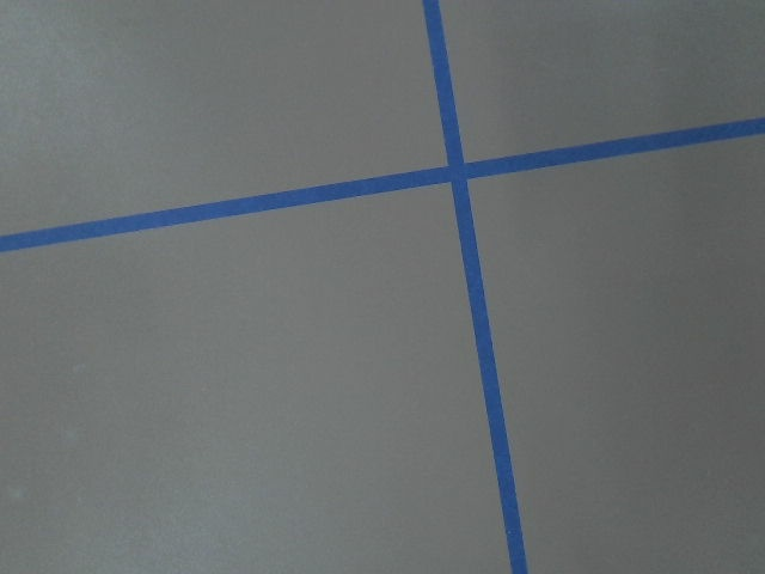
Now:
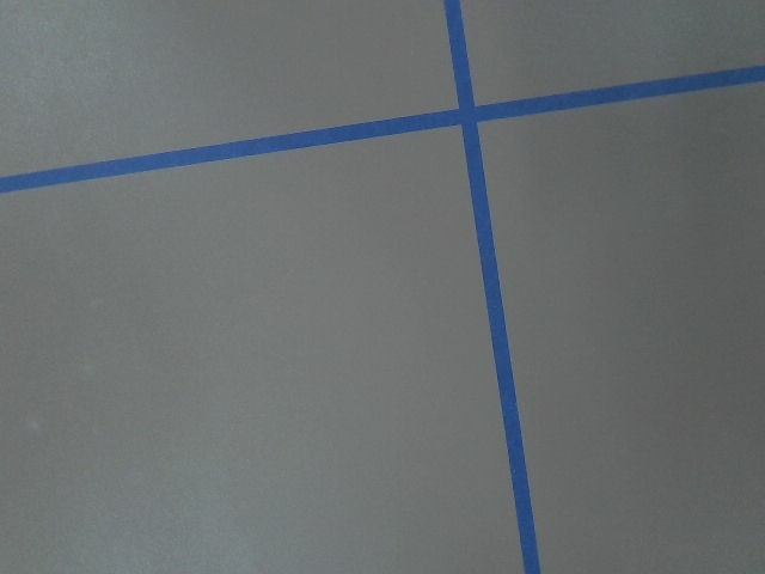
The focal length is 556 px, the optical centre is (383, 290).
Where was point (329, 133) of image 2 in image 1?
[316, 192]
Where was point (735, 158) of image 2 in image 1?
[728, 213]
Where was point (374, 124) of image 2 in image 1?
[363, 183]
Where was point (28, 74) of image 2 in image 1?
[2, 133]
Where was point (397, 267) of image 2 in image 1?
[388, 327]
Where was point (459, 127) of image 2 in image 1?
[449, 184]
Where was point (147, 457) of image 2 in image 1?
[136, 525]
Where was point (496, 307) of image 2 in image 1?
[490, 367]
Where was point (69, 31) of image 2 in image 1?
[45, 88]
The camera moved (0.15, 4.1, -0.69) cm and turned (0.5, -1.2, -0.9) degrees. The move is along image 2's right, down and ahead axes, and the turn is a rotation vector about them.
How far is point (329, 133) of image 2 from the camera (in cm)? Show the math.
In image 1: (316, 192)
Lens distortion: small
Corrected for the turn = (316, 192) rotated by (-0.5, 1.2, 0.9) degrees = (329, 196)
Parallax in y = 196 - 133 = 63 px
Pixels from centre = 196 - 290 = -94 px
Depth = (focal length * move down - pixels from centre * move ahead) / parallax = (556 * 4.1 - (-94) * (-0.69)) / 63 = (2279.6 - 64.86) / 63 = 2214.74 / 63 = 35.2 cm
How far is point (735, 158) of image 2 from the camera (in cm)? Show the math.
In image 1: (728, 213)
Lens distortion: small
Corrected for the turn = (728, 213) rotated by (-0.5, 1.2, 0.9) degrees = (745, 223)
Parallax in y = 223 - 158 = 65 px
Pixels from centre = 223 - 290 = -67 px
Depth = (focal length * move down - pixels from centre * move ahead) / parallax = (556 * 4.1 - (-67) * (-0.69)) / 65 = (2279.6 - 46.23) / 65 = 2233.37 / 65 = 34.4 cm
